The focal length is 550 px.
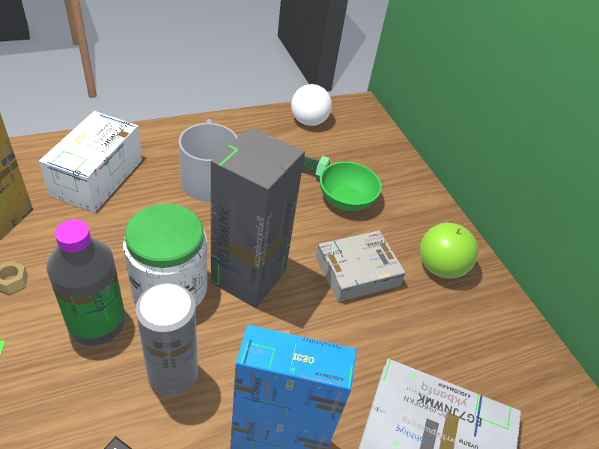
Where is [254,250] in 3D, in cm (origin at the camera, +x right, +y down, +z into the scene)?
(-4.8, 2.8, 59.4)

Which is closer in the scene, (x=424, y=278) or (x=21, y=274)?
(x=21, y=274)

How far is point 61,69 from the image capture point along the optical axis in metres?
2.14

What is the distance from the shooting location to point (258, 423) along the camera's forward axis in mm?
493

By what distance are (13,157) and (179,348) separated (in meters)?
0.34

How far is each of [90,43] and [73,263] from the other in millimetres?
2031

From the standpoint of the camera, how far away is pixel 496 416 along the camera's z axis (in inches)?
23.20

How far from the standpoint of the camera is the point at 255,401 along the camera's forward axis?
0.46 meters

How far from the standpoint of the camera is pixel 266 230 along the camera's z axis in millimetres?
570

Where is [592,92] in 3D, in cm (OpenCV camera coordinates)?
(30.6, -13.8, 57.8)

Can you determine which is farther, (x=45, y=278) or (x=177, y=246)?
(x=45, y=278)

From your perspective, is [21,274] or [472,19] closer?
[21,274]

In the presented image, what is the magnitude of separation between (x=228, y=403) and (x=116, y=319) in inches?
6.02

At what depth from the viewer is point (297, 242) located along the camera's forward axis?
748 millimetres

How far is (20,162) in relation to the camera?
78.9 cm

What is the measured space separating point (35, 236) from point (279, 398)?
42.7 cm

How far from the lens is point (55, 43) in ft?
7.40
